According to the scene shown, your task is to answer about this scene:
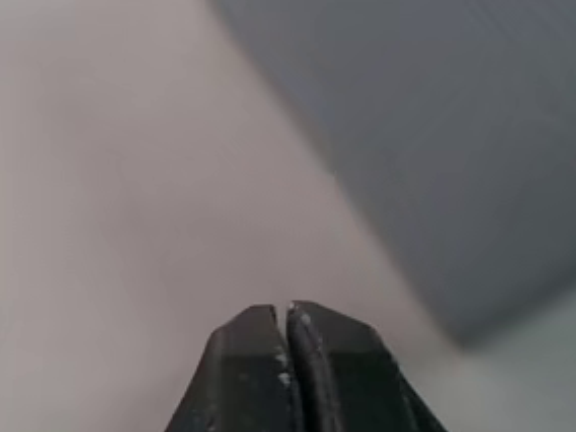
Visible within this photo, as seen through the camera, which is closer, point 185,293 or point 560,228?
point 560,228

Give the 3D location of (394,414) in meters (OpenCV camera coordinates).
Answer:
(0.009, 0.017, 0.070)

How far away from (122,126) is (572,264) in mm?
62

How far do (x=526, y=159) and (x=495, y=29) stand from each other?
12 mm

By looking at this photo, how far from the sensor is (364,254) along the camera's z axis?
0.113 meters

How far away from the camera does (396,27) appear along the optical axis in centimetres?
8.6

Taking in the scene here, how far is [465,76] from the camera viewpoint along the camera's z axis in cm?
8.0

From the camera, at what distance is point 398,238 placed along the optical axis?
0.107m

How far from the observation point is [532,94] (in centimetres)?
7.4

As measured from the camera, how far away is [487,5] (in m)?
0.073

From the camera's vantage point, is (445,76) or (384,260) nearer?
(445,76)

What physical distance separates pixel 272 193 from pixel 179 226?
0.048ft

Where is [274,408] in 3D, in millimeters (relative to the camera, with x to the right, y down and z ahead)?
(-1, 17, 70)

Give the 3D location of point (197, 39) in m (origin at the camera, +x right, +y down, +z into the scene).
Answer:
(-0.014, -0.026, 0.121)

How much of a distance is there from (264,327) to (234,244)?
0.028 meters

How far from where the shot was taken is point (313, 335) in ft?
0.264

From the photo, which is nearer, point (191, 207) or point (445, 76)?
point (445, 76)

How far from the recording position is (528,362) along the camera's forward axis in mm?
108

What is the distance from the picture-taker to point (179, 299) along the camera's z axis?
0.103 m

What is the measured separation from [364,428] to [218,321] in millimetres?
39
